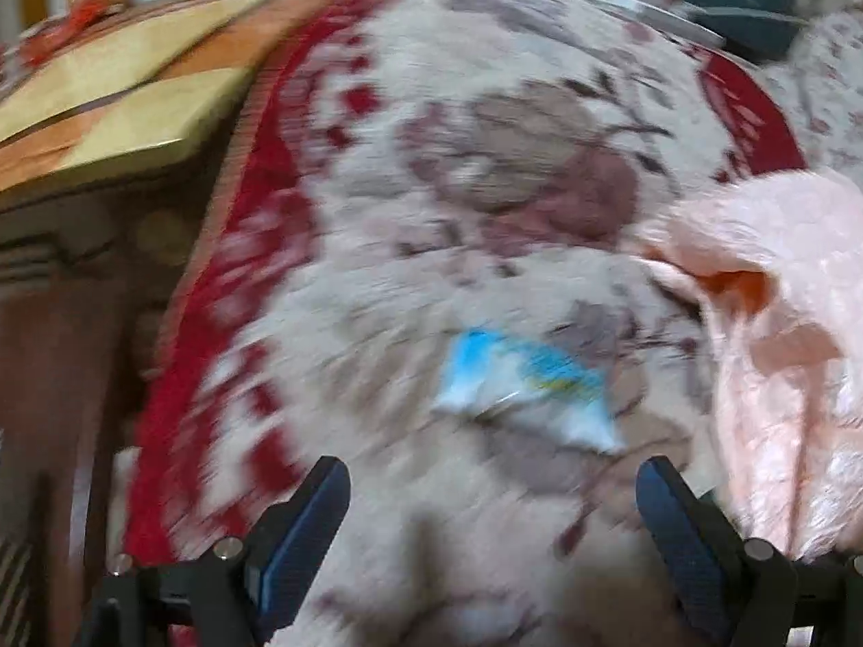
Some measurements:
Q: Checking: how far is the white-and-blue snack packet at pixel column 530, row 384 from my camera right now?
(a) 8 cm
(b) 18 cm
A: b
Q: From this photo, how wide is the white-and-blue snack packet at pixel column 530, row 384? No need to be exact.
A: 4 cm
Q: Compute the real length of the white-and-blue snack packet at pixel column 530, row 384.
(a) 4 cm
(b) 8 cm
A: b
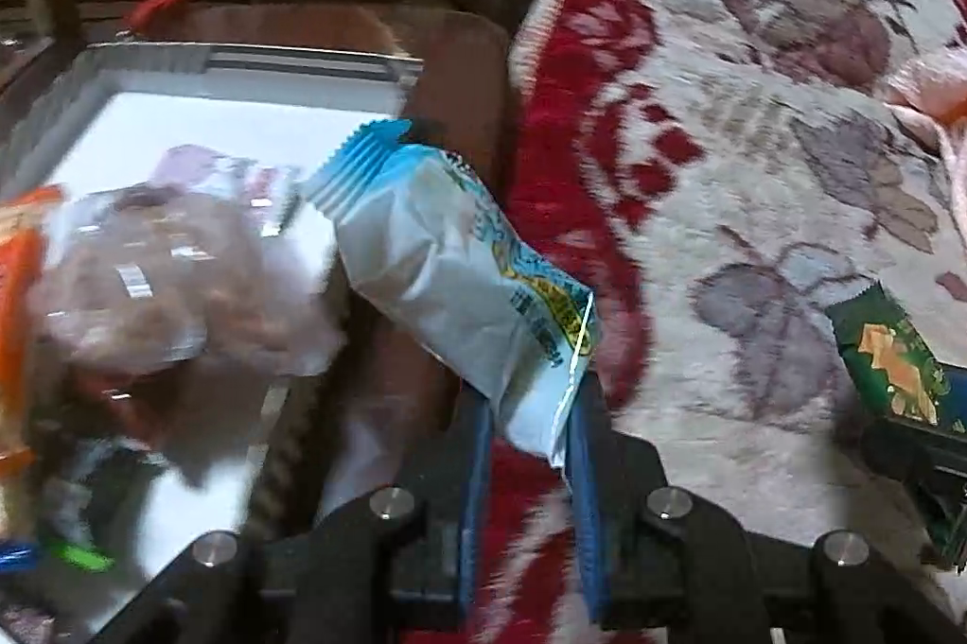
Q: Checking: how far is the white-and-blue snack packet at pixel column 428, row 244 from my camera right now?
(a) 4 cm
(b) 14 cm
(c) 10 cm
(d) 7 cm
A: c
